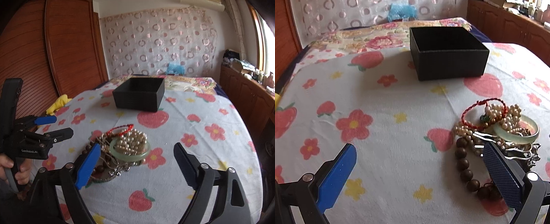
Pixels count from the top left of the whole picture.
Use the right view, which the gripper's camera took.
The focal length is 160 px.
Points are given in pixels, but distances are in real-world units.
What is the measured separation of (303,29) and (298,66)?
4.768ft

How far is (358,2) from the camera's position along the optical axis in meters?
1.532

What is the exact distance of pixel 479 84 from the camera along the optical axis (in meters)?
0.261

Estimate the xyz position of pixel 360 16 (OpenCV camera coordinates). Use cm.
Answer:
(-69.8, -121.9, 168.1)

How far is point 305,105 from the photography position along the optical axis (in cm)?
23.7

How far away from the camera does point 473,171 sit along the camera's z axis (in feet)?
0.519

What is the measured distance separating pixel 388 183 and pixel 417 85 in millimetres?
164

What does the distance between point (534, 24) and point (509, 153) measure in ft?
4.842

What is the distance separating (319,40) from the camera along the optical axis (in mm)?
1053

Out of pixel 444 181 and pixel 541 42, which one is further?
pixel 541 42

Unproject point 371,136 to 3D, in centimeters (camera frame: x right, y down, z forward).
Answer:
(-5.2, 3.2, 19.5)

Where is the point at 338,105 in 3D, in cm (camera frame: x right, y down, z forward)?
(-12.0, -0.9, 23.4)

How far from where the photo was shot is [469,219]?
12.3cm

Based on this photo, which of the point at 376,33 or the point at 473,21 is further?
the point at 473,21

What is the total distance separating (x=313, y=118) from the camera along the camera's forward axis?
21.6 centimetres

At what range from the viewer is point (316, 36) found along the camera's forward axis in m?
1.687

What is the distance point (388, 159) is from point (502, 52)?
0.386 meters

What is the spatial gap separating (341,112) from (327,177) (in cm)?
17.0

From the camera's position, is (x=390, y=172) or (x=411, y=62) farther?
(x=411, y=62)

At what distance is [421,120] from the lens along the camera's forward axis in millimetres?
212

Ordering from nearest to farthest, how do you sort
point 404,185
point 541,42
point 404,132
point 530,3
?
point 404,185
point 404,132
point 541,42
point 530,3

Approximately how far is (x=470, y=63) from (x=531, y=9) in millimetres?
1816

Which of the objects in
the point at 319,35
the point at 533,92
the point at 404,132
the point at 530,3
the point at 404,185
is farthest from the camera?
the point at 319,35
